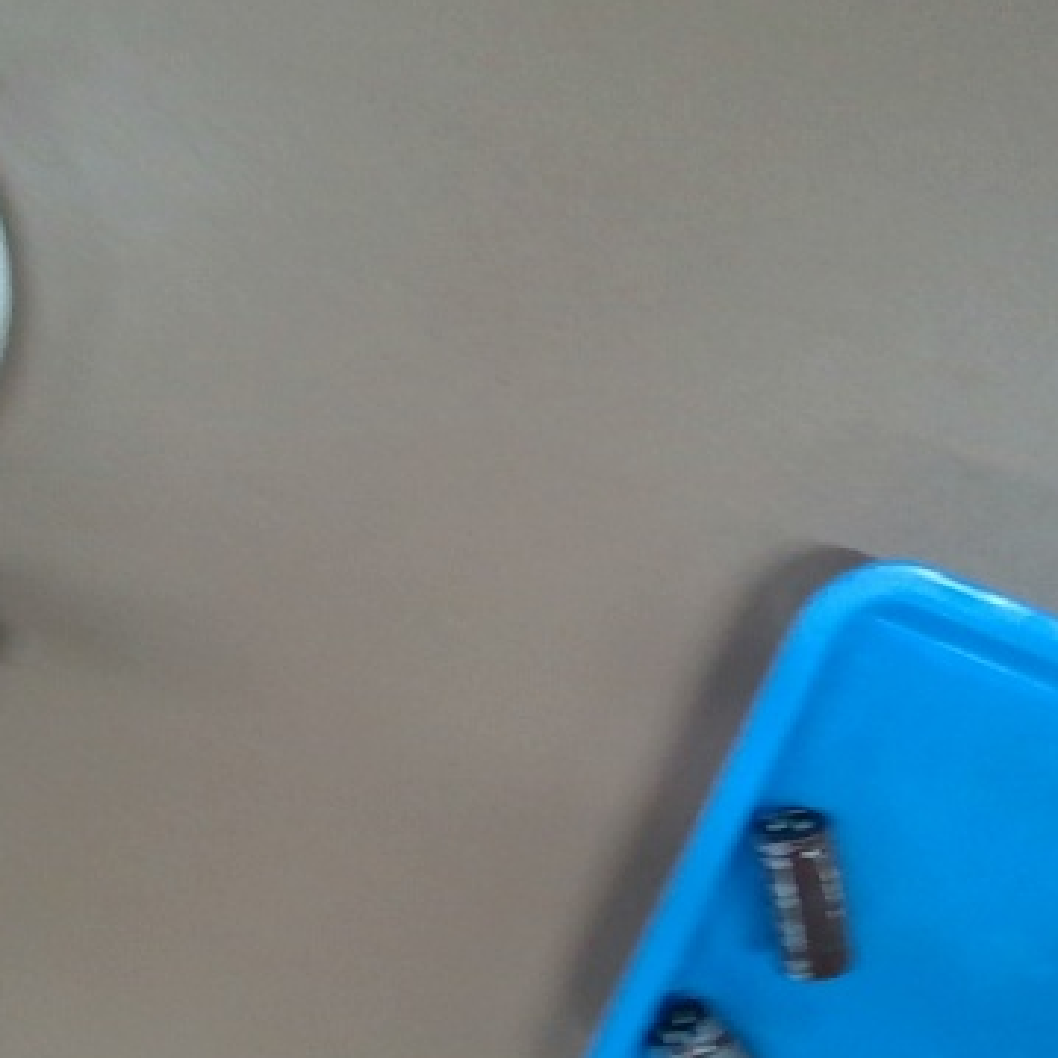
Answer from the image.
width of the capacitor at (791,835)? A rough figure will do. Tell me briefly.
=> 1 in, roughly.
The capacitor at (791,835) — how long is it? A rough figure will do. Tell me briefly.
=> 3 in.
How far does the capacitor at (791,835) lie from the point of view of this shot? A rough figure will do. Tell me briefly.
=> The camera is 17 in from the capacitor at (791,835).
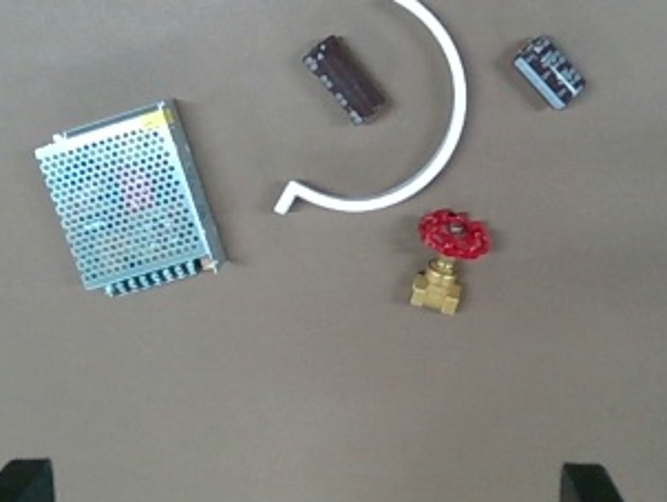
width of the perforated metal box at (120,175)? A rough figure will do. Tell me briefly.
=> 4 in, roughly.
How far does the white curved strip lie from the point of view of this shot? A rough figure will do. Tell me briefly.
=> The camera is 24 in from the white curved strip.
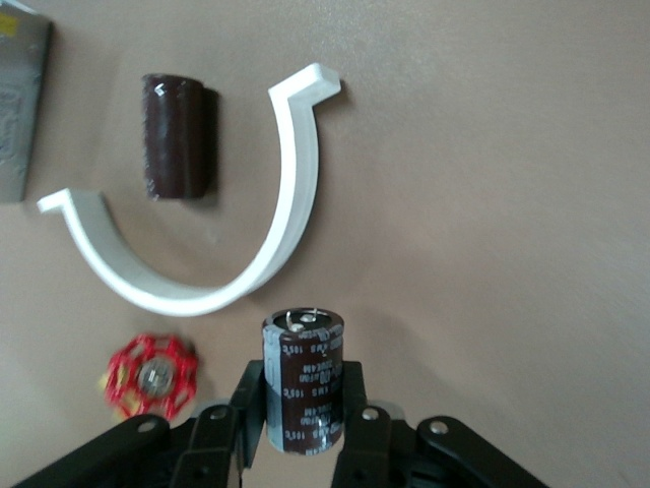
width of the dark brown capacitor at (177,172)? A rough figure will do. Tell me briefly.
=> 1 in, roughly.
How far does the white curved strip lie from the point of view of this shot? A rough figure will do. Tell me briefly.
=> The camera is 7 in from the white curved strip.
